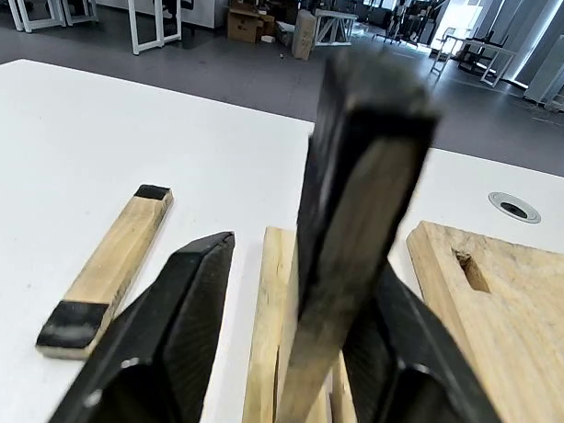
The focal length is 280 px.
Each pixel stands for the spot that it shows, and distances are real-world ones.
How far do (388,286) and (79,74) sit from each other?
1.699ft

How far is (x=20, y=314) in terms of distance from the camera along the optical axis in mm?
145

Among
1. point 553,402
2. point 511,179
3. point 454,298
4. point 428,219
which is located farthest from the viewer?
point 511,179

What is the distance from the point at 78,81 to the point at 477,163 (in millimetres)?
578

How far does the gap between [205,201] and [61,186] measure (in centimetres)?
11.1

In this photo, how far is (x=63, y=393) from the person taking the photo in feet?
0.400

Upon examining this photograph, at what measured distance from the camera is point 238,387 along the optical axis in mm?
133

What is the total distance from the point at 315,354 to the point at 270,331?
0.255ft

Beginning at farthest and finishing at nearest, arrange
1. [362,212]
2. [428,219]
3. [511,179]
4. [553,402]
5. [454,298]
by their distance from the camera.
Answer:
[511,179]
[428,219]
[454,298]
[553,402]
[362,212]

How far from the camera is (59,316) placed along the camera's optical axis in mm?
139

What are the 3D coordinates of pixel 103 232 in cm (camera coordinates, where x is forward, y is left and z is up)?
(19.7, 12.4, -1.5)

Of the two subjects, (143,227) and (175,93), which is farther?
(175,93)

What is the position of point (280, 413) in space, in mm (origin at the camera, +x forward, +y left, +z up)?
(85, 1, -64)

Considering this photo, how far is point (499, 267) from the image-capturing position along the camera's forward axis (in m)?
0.202

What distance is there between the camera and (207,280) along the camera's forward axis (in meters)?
0.072

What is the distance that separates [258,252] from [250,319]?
0.182 ft

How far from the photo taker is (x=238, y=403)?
128 millimetres

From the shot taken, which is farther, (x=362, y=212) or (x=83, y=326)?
(x=83, y=326)

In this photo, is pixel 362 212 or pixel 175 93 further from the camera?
pixel 175 93

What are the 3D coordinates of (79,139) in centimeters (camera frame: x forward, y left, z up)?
(28.5, 20.0, 7.1)

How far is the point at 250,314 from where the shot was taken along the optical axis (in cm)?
16.5

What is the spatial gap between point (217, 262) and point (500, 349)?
0.542ft

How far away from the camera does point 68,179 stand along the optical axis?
0.771 feet
